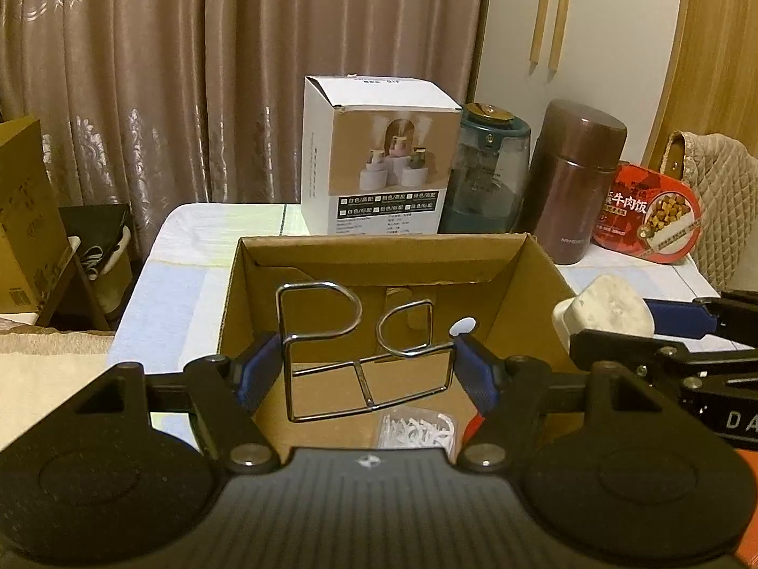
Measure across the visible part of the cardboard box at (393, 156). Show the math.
Actual span ≈ 16.0 cm
Opposite edges: (302, 154), (453, 158)
Apparent span = √((453 - 302)² + (158 - 154)²) = 151 px
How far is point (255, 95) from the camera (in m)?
1.194
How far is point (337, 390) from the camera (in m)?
0.309
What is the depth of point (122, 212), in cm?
126.3
